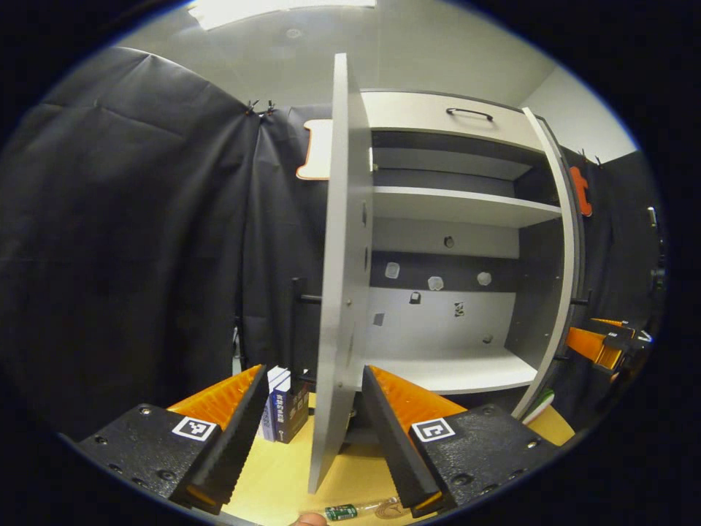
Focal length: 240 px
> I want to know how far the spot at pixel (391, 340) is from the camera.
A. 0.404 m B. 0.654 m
B.
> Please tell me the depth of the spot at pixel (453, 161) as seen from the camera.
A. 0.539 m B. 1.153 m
A.
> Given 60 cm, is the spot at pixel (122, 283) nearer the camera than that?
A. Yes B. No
A.
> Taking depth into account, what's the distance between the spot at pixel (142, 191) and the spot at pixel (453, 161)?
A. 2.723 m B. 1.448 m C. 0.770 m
C.
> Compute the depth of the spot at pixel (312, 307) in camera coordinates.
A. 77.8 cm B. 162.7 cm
A.
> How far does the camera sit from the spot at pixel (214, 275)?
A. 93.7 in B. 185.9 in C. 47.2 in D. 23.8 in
D.
